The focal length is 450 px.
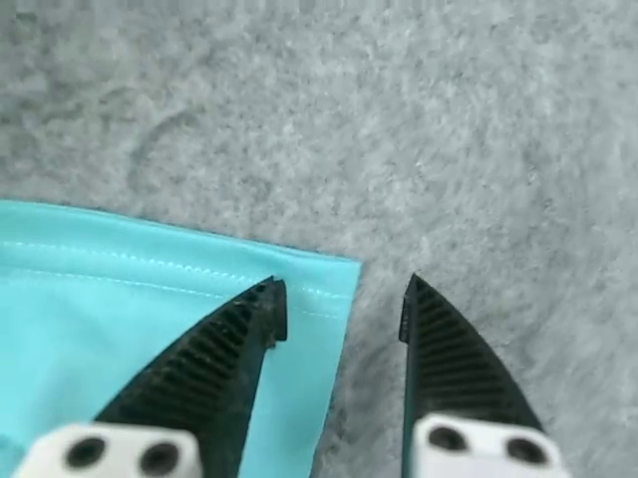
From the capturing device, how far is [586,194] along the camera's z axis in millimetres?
141

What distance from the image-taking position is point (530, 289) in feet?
0.48

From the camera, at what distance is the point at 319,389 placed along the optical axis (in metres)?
0.14

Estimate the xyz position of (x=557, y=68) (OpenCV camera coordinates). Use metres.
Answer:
(0.070, -0.047, 0.131)

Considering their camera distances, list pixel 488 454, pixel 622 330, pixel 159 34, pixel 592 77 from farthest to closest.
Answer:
pixel 622 330 → pixel 592 77 → pixel 159 34 → pixel 488 454

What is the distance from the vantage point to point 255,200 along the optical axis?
0.12 metres

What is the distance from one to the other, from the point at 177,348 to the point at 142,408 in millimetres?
17

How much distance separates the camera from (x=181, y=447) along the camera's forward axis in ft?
0.24

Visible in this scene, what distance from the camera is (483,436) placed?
0.07m

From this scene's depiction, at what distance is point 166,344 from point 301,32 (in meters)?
0.09

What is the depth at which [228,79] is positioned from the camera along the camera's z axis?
0.385 feet

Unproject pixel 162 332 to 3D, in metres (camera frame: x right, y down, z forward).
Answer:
(-0.042, 0.027, 0.125)

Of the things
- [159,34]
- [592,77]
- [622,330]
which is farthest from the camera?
[622,330]

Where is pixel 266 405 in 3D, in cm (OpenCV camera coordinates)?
(-1.4, 5.1, 13.4)

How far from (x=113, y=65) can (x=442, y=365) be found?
105mm

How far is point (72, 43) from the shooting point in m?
0.11

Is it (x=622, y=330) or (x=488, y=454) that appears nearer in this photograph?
(x=488, y=454)

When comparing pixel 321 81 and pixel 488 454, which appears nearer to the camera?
pixel 488 454

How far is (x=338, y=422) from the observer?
14.6 cm

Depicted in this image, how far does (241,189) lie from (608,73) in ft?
0.37

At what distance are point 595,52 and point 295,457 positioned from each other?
14.9 centimetres

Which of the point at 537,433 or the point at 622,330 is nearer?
the point at 537,433

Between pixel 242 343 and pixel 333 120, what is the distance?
0.06 metres
